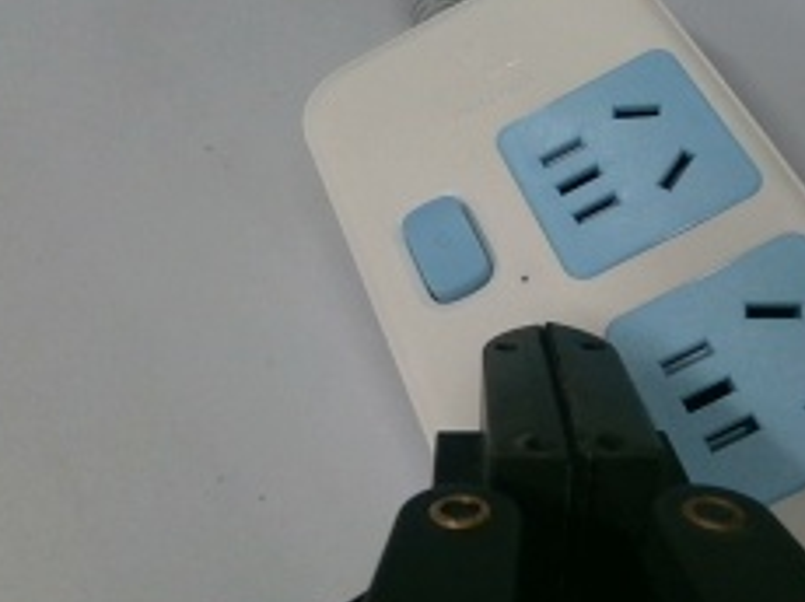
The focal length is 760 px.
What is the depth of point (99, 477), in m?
0.16
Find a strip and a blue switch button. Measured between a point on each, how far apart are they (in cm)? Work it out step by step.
Strip: pixel (460, 71), depth ≈ 14.1 cm
Blue switch button: pixel (449, 246), depth ≈ 12.6 cm
Gap across the image ≈ 3.4 cm
Depth gap = 14.1 - 12.6 = 1.5 cm
Straight-line distance = √(gap across the image² + depth gap²) = √(3.4² + 1.5²) = 3.7 cm
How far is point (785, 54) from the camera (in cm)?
15.7
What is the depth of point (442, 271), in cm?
12.5
